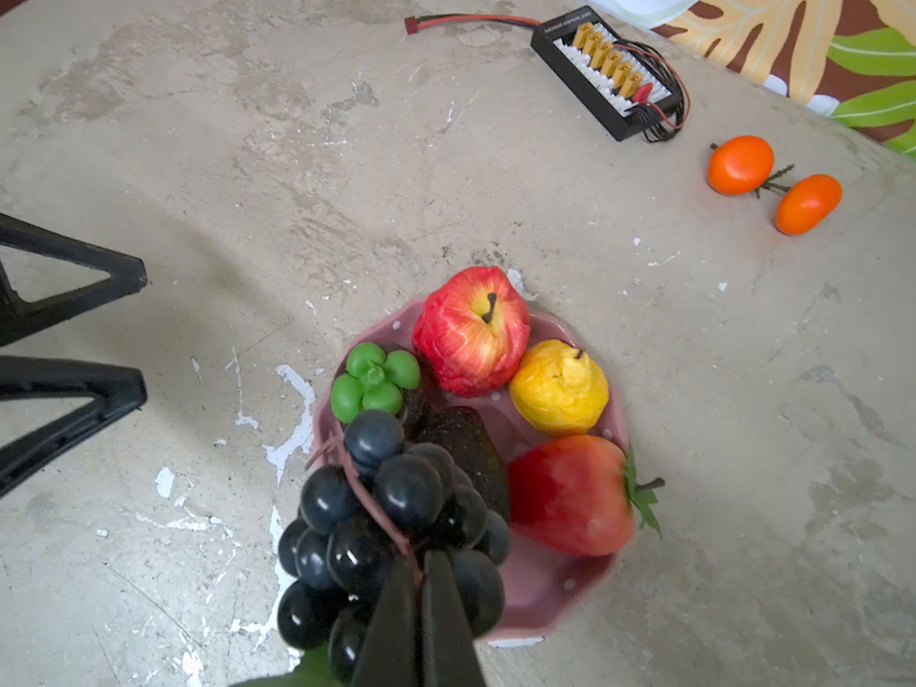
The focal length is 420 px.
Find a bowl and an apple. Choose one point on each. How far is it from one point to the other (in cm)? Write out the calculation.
Bowl: at (547, 598), depth: about 23.9 cm
Apple: at (470, 330), depth: about 22.6 cm
Gap in the image plane: about 14.8 cm
Depth gap = 23.9 - 22.6 = 1.3 cm
Total distance = sqrt(gap in the image plane^2 + depth gap^2) = sqrt(14.8^2 + 1.3^2) = 14.9 cm
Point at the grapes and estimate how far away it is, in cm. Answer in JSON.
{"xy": [384, 506], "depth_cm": 10.2}
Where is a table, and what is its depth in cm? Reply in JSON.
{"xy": [267, 162], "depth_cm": 36.4}
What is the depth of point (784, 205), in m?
0.333
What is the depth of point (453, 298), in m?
0.232
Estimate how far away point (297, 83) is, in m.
0.398
